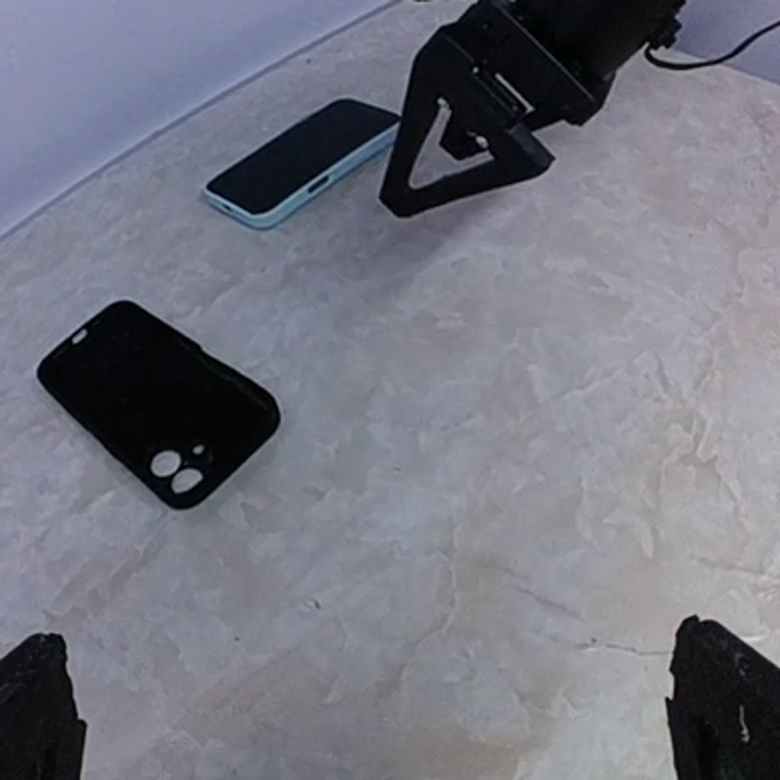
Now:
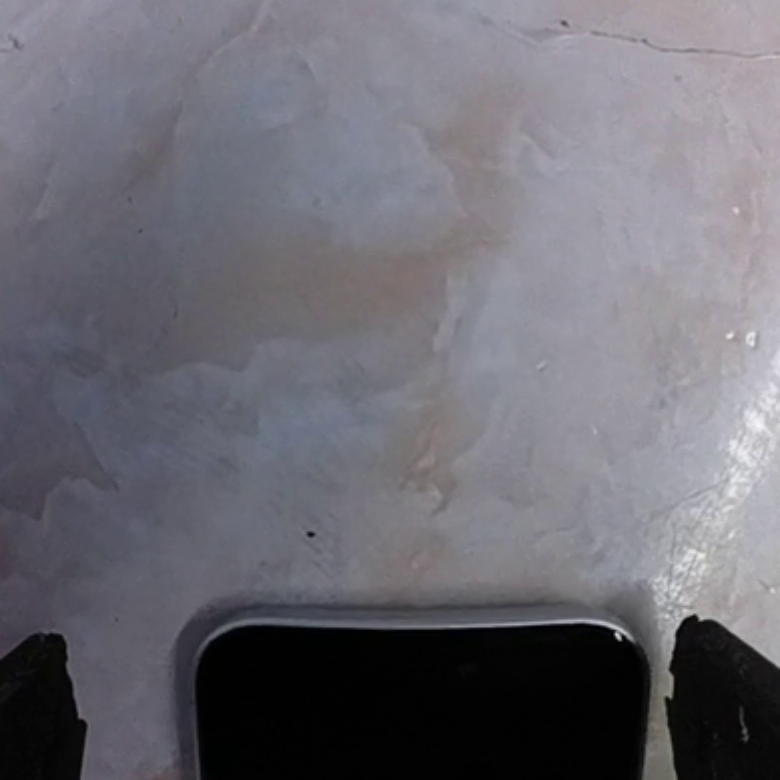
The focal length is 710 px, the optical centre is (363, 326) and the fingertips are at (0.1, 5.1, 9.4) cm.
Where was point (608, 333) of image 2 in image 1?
out of view
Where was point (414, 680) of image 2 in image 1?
out of view
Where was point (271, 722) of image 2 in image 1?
out of view
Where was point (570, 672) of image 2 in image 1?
out of view
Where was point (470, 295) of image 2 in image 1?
[527, 767]
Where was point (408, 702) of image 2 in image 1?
out of view
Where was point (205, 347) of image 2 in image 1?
[404, 776]
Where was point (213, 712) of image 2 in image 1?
out of view
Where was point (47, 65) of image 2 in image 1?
[335, 623]
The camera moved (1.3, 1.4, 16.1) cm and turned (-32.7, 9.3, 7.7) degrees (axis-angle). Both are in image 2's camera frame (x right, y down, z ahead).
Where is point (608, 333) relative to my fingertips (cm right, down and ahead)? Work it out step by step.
Same point in image 1: out of view, so can't triangulate
Depth ≈ 11.3 cm
Right of the camera ≈ 4.1 cm
Down from the camera ≈ 0.1 cm
From the fingertips = (right, down, depth) - fingertips = (4.1, 0.1, 11.3) - (0.1, 5.1, 9.4) = (4.0, -5.0, 1.9) cm
Is that point where the fingertips would close? no
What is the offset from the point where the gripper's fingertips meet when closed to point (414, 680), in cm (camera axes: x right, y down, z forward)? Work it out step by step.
Same point in image 1: out of view, so can't triangulate
Depth ≈ 9.8 cm
Right of the camera ≈ 0.8 cm
Down from the camera ≈ 5.3 cm
From the fingertips = (right, down, depth) - fingertips = (0.8, 5.3, 9.8) - (0.1, 5.1, 9.4) = (0.7, 0.2, 0.4) cm
Is that point where the fingertips would close? yes
